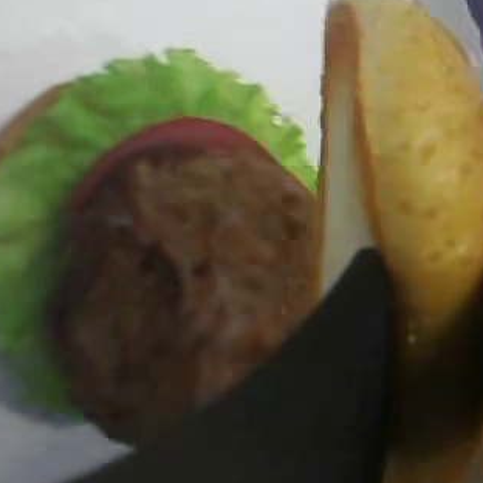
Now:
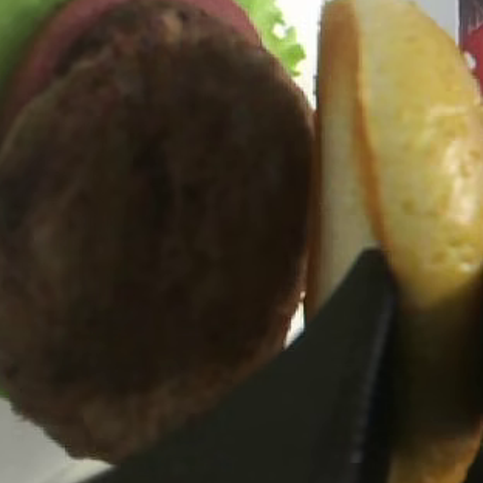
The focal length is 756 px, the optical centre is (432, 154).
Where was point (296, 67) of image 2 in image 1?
[297, 140]
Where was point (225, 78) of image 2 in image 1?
[202, 186]
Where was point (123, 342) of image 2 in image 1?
[168, 381]
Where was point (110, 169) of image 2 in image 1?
[123, 275]
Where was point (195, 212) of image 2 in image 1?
[204, 283]
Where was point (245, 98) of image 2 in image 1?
[225, 193]
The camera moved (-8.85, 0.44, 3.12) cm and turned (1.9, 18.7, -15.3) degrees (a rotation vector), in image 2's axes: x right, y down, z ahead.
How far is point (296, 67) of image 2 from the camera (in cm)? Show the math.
In image 1: (297, 140)
Lens distortion: small
With the camera's turn undone = (297, 140) rotated by (-1.9, -18.7, 15.3) degrees = (26, 90)
Disparity in x = 26 - 296 = -270 px
Pixels from centre = 26 - 432 = -406 px
Depth = (focal length · move right - pixels from centre · move ahead) / disparity = (756 · (-8.85) - (-406) · 3.12) / (-270) = (-6690.6 - (-1266.72)) / (-270) = -5423.88 / (-270) = 20.1 cm
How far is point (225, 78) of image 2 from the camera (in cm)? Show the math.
In image 1: (202, 186)
Lens distortion: small
With the camera's turn undone = (202, 186) rotated by (-1.9, -18.7, 15.3) degrees = (-111, 109)
Disparity in x = -111 - 225 = -336 px
Pixels from centre = -111 - 432 = -543 px
Depth = (focal length · move right - pixels from centre · move ahead) / disparity = (756 · (-8.85) - (-543) · 3.12) / (-336) = (-6690.6 - (-1694.16)) / (-336) = -4996.44 / (-336) = 14.9 cm
